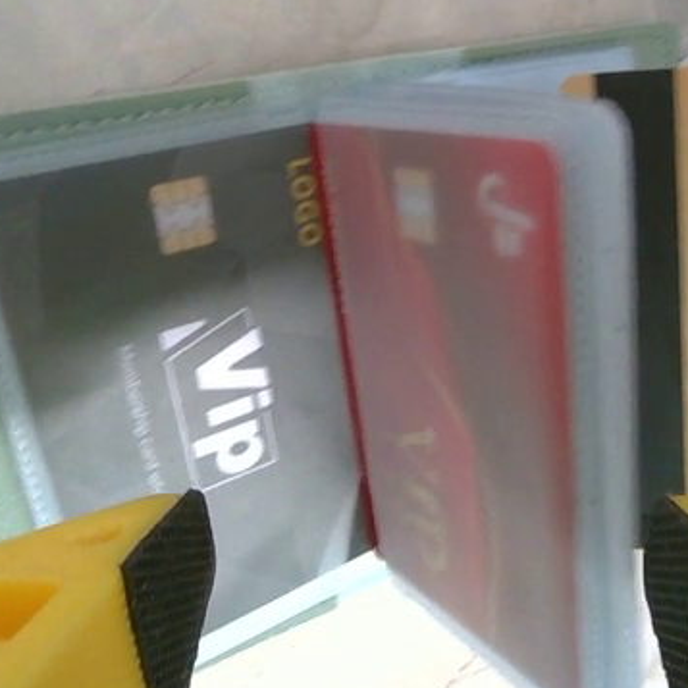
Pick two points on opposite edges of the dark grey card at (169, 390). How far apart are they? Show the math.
Real size ≈ 5.1 cm
Endpoints: (29, 414), (339, 363)
Size in pixels = √((339 - 29)² + (414 - 363)²) = 314 px
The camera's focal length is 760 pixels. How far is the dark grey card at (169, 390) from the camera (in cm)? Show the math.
Depth = focal length · real size / size in pixels = 760 · 5.1 / 314 = 12.3 cm
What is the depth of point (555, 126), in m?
0.09
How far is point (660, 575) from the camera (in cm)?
8.8
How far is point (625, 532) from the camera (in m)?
0.10
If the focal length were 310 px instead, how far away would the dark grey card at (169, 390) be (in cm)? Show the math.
Depth = focal length · real size / size in pixels = 310 · 5.1 / 314 = 5.0 cm
